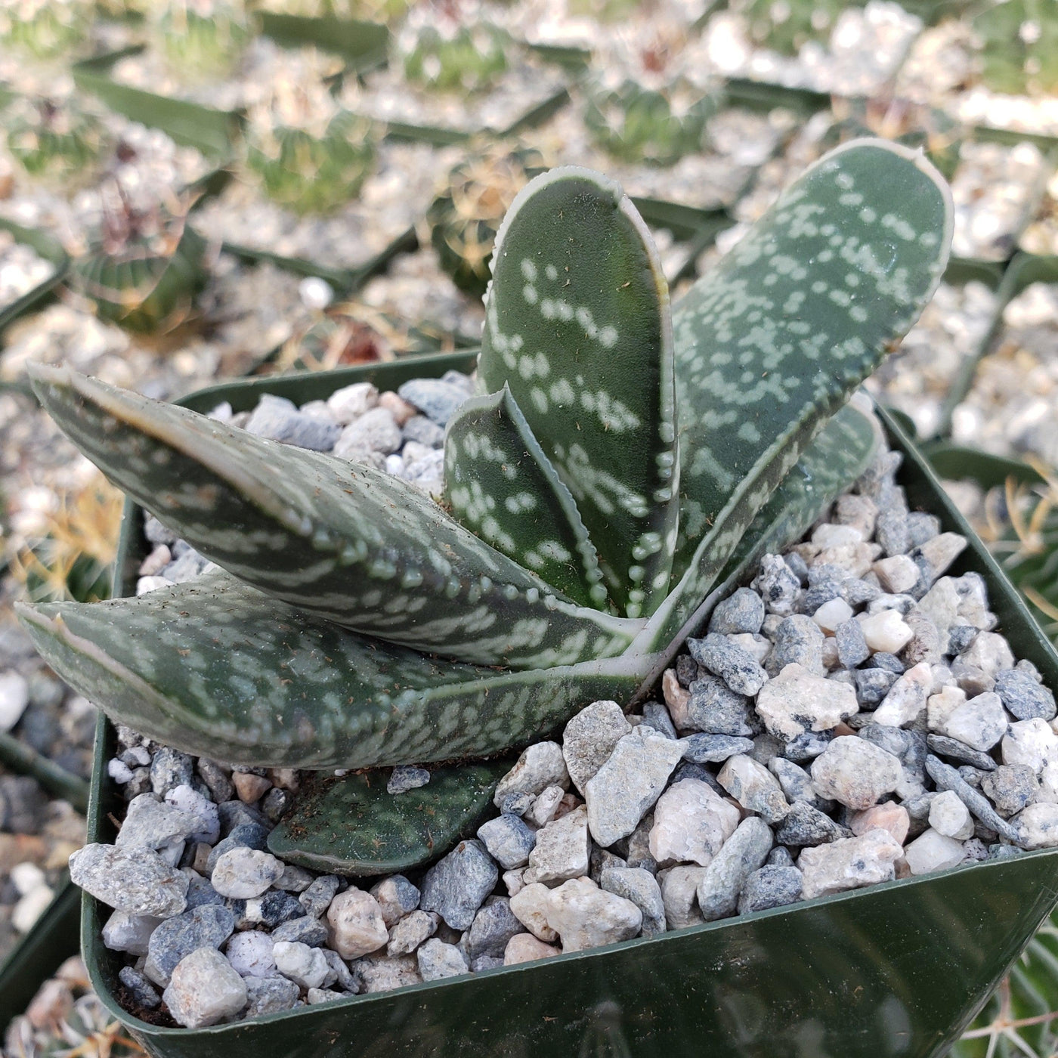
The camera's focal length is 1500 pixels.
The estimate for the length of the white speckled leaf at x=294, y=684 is five centimetres.
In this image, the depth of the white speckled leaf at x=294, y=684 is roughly thirteen centimetres.
